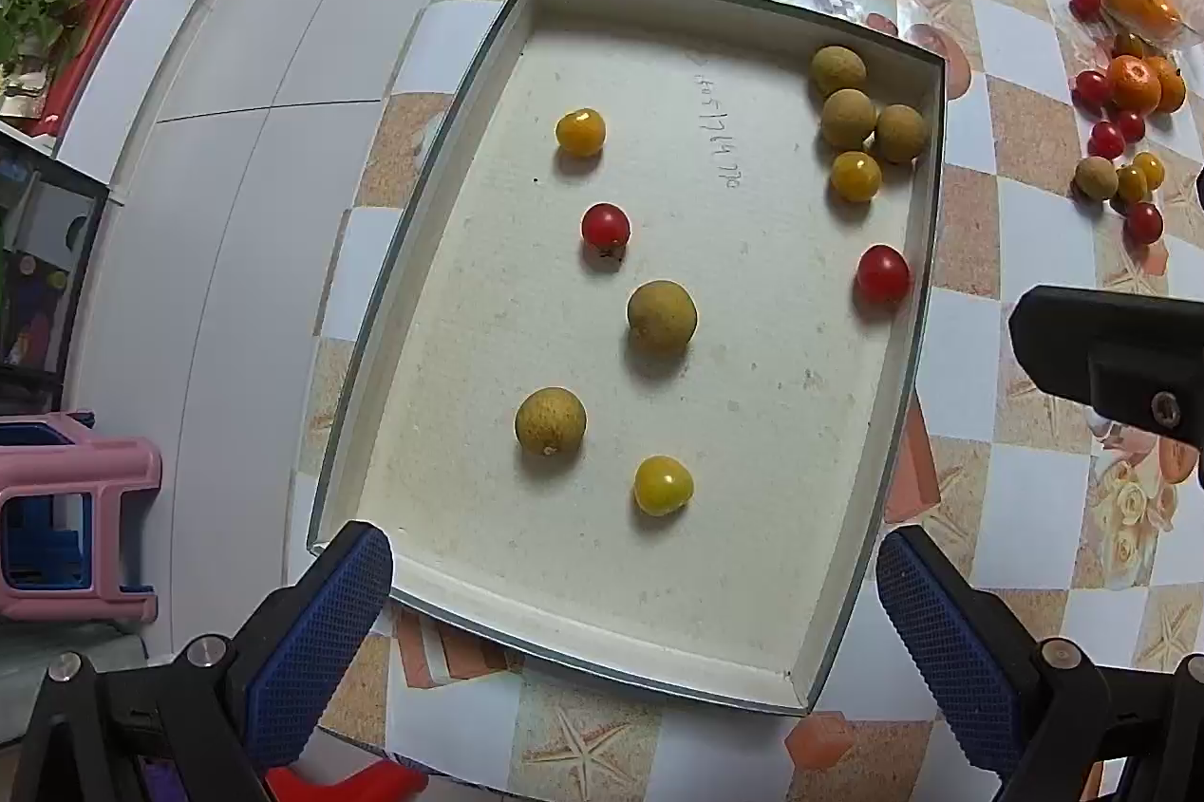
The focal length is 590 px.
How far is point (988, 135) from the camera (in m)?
0.247
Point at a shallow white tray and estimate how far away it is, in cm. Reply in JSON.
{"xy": [728, 599], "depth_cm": 22.3}
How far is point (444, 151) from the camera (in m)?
0.234
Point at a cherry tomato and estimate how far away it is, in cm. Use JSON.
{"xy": [881, 270], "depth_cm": 22.2}
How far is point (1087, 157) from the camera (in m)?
0.240
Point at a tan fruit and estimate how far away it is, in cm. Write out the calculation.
Pixel: (549, 419)
Opposite edges: (515, 421), (585, 421)
Size in pixels = 585 - 515 = 70 px
Real size ~ 2.6 cm
Distance from the camera = focal length * real size / size in pixels = 590 * 2.6 / 70 = 21.9 cm
